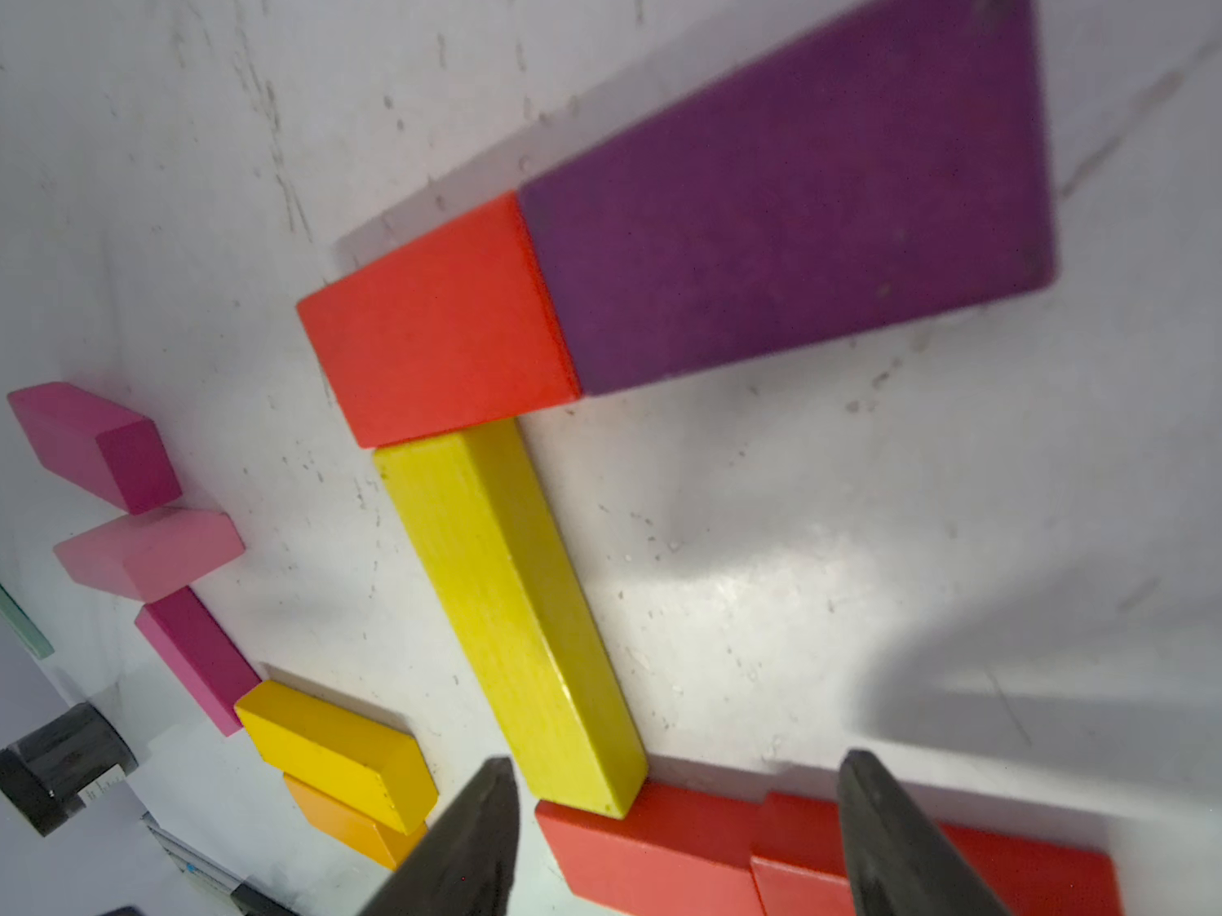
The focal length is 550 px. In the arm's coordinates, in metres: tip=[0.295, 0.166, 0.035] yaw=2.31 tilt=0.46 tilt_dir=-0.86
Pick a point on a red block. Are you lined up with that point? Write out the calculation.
Red block: pixel (659, 865)
Going straight down, the gripper lands at: (728, 685)
Error right in the image: about -0.009 m
Error up in the image: about -0.041 m
Image right, in the arm's axes = (cos(yaw), sin(yaw)) = (cos(2.31), sin(2.31)) = (-0.674, 0.739)
Image up, in the arm's axes = (-sin(yaw), cos(yaw)) = (-0.739, -0.674)
Move = error right * image right + error up * image up = -0.009 * (-0.674, 0.739) + (-0.041) * (-0.739, -0.674) = (0.036, 0.021) m
Goal = tip + move = (0.295, 0.166) + (0.036, 0.021) = (0.331, 0.187) m
Distance to move = sqrt(0.036^2 + 0.021^2) = 0.042 m
Lined up (within 0.02 m)? 0.042 >= 0.02, so no
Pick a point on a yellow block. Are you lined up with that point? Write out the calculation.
Yellow block: pixel (463, 484)
Going straight down, the gripper lands at: (728, 685)
Error right in the image: about -0.049 m
Error up in the image: about 0.040 m
Image right, in the arm's axes = (cos(yaw), sin(yaw)) = (cos(2.31), sin(2.31)) = (-0.674, 0.739)
Image up, in the arm's axes = (-sin(yaw), cos(yaw)) = (-0.739, -0.674)
Move = error right * image right + error up * image up = -0.049 * (-0.674, 0.739) + 0.040 * (-0.739, -0.674) = (0.003, -0.063) m
Goal = tip + move = (0.295, 0.166) + (0.003, -0.063) = (0.298, 0.103) m
Distance to move = sqrt(0.003^2 + (-0.063)^2) = 0.063 m
Lined up (within 0.02 m)? 0.063 >= 0.02, so no
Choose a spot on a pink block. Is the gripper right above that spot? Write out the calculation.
Pink block: pixel (93, 440)
Going straight down, the gripper lands at: (728, 685)
Error right in the image: about -0.206 m
Error up in the image: about 0.020 m
Image right, in the arm's axes = (cos(yaw), sin(yaw)) = (cos(2.31), sin(2.31)) = (-0.674, 0.739)
Image up, in the arm's axes = (-sin(yaw), cos(yaw)) = (-0.739, -0.674)
Move = error right * image right + error up * image up = -0.206 * (-0.674, 0.739) + 0.020 * (-0.739, -0.674) = (0.124, -0.166) m
Goal = tip + move = (0.295, 0.166) + (0.124, -0.166) = (0.419, 0.000) m
Distance to move = sqrt(0.124^2 + (-0.166)^2) = 0.207 m
Lined up (within 0.02 m)? 0.207 >= 0.02, so no
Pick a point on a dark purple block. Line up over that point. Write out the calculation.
Dark purple block: pixel (833, 199)
Going straight down, the gripper lands at: (728, 685)
Error right in the image: about 0.014 m
Error up in the image: about 0.086 m
Image right, in the arm's axes = (cos(yaw), sin(yaw)) = (cos(2.31), sin(2.31)) = (-0.674, 0.739)
Image up, in the arm's axes = (-sin(yaw), cos(yaw)) = (-0.739, -0.674)
Move = error right * image right + error up * image up = 0.014 * (-0.674, 0.739) + 0.086 * (-0.739, -0.674) = (-0.073, -0.048) m
Goal = tip + move = (0.295, 0.166) + (-0.073, -0.048) = (0.222, 0.118) m
Distance to move = sqrt((-0.073)^2 + (-0.048)^2) = 0.087 m
Lined up already (within 0.02 m)? 0.087 >= 0.02, so no
